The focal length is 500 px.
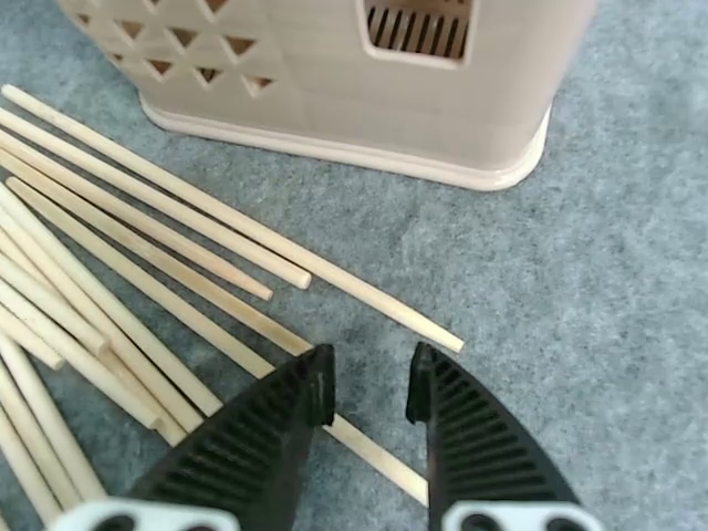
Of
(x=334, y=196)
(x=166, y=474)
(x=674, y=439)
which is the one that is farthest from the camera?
(x=334, y=196)

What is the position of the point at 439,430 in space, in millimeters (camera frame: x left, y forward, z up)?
(-14, 100, -33)

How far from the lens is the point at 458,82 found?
118mm

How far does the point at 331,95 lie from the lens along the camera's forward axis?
0.137 metres

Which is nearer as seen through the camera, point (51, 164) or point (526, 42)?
point (526, 42)

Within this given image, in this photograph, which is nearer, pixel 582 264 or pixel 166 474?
pixel 166 474

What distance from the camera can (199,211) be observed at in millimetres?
169

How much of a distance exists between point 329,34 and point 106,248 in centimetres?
10.4

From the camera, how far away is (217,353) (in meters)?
0.155

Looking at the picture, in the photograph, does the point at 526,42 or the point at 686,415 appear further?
the point at 686,415

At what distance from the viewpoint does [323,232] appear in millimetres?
163

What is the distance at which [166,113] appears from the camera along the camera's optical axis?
17.5 centimetres

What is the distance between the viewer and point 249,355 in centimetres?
15.1

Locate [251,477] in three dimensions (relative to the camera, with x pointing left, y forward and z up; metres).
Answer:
(0.019, 0.084, -0.035)

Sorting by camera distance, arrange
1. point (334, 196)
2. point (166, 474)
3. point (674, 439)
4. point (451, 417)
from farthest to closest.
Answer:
point (334, 196), point (674, 439), point (451, 417), point (166, 474)

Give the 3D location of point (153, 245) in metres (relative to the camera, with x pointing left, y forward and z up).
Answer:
(0.072, 0.167, 0.007)

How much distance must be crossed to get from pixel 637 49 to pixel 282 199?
0.133 m

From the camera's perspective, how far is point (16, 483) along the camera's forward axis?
14.7 cm

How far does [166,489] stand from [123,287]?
0.331 feet

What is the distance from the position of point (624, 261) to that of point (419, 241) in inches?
2.44

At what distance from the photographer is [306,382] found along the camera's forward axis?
0.110 metres

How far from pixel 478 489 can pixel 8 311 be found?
0.152 metres

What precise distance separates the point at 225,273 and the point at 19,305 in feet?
0.212
